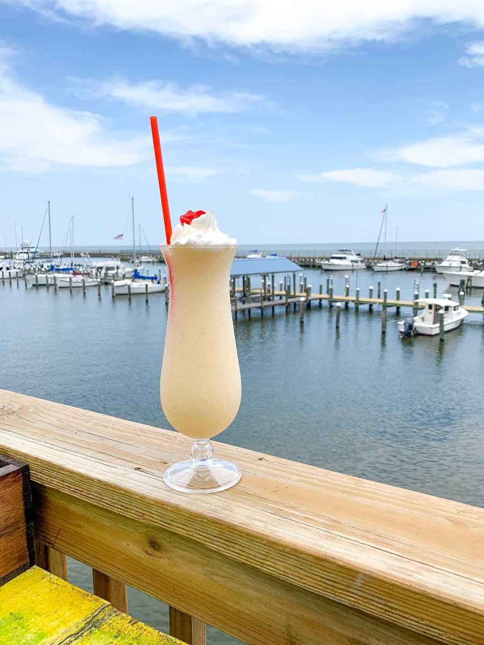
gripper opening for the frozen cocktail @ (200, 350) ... 5.7 centimeters.
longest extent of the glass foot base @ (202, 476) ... 6.1 centimeters.
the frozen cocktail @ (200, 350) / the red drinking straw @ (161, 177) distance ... 16.4 centimeters.
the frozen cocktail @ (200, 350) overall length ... 22.5 centimeters.
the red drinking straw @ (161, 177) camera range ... 60.6 centimeters.
